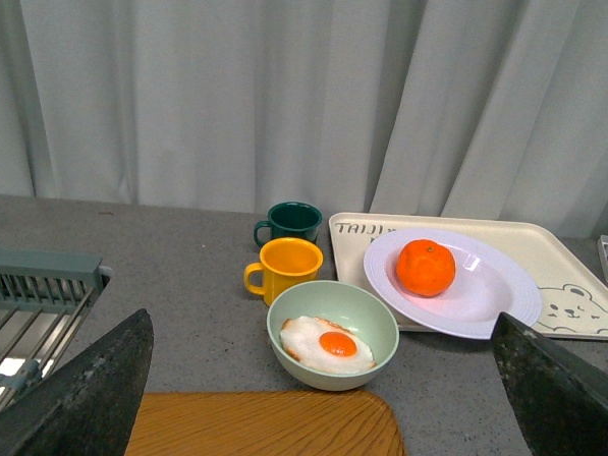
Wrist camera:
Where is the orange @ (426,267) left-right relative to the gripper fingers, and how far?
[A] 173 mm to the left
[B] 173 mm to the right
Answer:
B
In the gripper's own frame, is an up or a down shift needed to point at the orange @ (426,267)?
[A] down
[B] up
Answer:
A
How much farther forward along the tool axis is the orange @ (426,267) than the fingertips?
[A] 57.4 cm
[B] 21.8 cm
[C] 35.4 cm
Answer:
C
